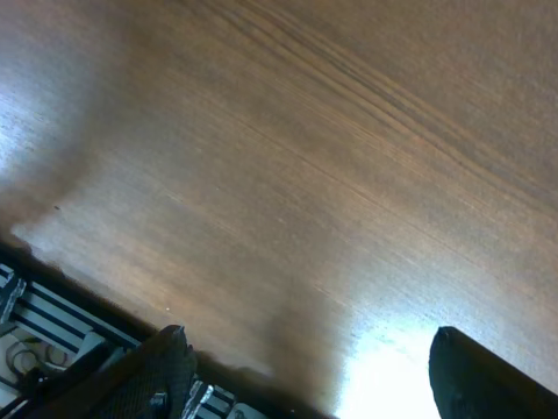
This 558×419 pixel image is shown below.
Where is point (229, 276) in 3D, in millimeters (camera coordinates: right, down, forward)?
(-51, 70, 403)

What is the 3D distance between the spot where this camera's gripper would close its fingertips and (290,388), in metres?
0.36

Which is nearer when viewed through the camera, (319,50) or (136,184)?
(319,50)

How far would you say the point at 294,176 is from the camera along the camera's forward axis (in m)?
0.37

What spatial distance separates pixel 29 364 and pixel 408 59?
53.0 centimetres

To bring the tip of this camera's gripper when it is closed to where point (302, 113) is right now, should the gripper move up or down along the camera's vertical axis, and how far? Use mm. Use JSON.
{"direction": "up", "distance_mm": 126}

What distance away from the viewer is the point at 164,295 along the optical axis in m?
0.42

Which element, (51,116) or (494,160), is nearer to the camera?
(494,160)

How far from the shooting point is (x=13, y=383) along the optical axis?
0.47 meters

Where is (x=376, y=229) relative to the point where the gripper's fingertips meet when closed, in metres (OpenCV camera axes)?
(0.089, -0.014, 0.272)

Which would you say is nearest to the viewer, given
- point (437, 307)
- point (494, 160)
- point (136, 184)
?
point (494, 160)

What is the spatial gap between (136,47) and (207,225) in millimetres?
186

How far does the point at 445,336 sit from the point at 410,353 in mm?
337

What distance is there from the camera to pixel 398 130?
346 mm

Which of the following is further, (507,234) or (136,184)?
(136,184)

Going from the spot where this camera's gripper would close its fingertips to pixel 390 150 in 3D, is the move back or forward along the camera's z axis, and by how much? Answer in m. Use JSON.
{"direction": "forward", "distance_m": 0.256}

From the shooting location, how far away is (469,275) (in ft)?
1.18

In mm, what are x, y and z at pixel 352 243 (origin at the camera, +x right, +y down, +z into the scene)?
(74, 34, 374)

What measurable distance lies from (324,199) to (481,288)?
18.0cm

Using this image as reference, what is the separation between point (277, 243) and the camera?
0.39 m

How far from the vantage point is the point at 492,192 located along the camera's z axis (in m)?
0.34

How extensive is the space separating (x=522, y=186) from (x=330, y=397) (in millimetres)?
295

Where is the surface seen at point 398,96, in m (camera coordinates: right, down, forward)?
(0.110, -0.105, 0.340)

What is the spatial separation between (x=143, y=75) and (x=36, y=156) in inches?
5.85

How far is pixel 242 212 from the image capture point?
38.8 cm

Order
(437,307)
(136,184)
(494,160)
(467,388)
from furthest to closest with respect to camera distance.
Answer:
(136,184) → (437,307) → (494,160) → (467,388)

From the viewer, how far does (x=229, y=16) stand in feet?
1.16
